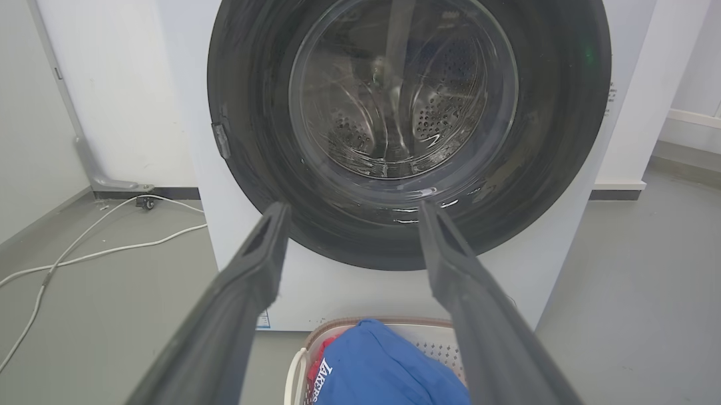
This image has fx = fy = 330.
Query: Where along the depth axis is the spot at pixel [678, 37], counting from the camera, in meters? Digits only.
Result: 0.903
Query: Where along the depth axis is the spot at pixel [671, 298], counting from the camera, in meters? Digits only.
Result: 0.777
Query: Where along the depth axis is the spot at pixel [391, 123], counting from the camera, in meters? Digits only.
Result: 0.495
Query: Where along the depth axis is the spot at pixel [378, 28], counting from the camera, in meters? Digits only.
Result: 0.412
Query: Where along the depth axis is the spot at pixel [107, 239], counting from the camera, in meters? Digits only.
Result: 1.000
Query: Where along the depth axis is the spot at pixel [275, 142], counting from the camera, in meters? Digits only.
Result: 0.448
